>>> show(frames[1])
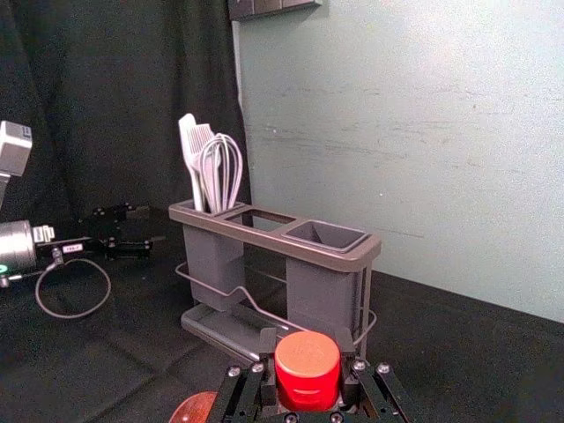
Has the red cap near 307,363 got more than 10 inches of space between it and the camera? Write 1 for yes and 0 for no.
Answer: 0
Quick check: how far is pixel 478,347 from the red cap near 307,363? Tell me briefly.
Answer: About 14.0 inches.
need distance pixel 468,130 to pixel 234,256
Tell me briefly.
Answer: Approximately 22.2 inches.
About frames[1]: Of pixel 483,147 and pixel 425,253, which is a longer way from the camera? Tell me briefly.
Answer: I'd go with pixel 425,253.
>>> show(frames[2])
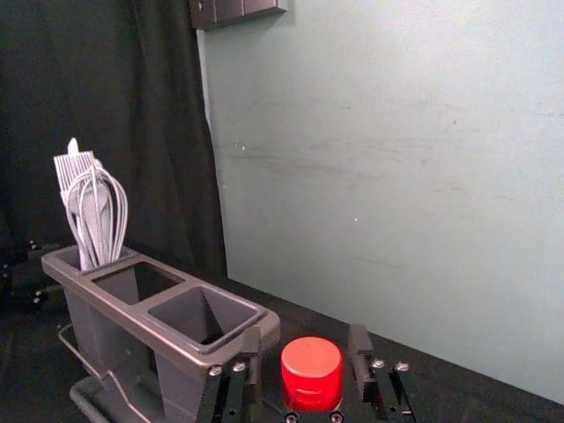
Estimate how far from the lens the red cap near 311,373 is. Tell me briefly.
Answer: It's roughly 5.5 inches from the lens.
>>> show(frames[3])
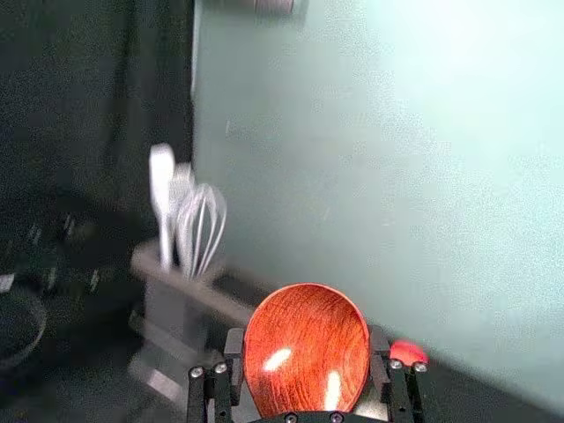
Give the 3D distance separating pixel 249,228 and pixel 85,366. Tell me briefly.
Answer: The distance is about 24.1 inches.
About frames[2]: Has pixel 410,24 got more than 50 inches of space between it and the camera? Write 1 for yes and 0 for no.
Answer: 0
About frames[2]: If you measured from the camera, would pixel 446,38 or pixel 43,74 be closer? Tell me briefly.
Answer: Pixel 446,38, by the look of it.
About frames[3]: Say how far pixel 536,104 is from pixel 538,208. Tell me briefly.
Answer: Roughly 7.6 inches in a straight line.
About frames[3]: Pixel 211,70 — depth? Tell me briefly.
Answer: Somewhere near 35.3 inches.
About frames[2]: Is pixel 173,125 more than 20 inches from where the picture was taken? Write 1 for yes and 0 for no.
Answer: 1
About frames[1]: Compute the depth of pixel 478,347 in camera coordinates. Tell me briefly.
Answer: 15.6 inches from the camera.
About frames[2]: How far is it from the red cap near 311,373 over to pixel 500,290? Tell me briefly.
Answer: 24.1 inches
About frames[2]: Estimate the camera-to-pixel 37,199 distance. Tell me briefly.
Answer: The camera is 30.6 inches from pixel 37,199.
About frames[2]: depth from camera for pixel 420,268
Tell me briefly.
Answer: About 27.3 inches.
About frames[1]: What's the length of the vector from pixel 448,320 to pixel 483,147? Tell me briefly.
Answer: Around 16.0 inches.
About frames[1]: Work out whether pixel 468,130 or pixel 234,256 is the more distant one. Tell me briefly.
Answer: Pixel 468,130, it's more distant.
